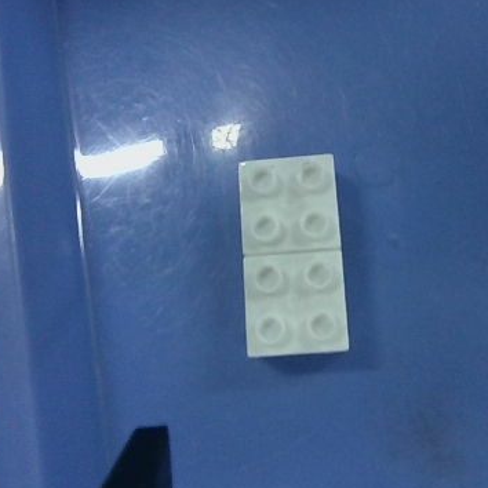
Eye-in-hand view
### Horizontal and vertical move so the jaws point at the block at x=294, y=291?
1.9 cm to the left and 2.8 cm up to line up with the block at x=294, y=291.

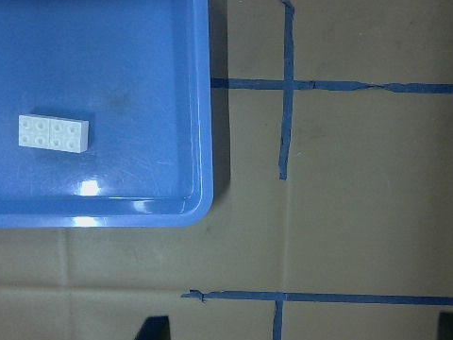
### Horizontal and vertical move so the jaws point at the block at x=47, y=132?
24.2 cm to the left and 6.5 cm up to line up with the block at x=47, y=132.

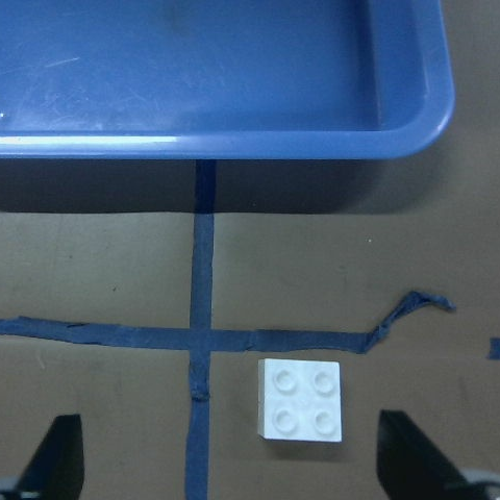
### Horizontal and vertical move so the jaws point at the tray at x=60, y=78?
8.5 cm to the left and 14.3 cm up to line up with the tray at x=60, y=78.

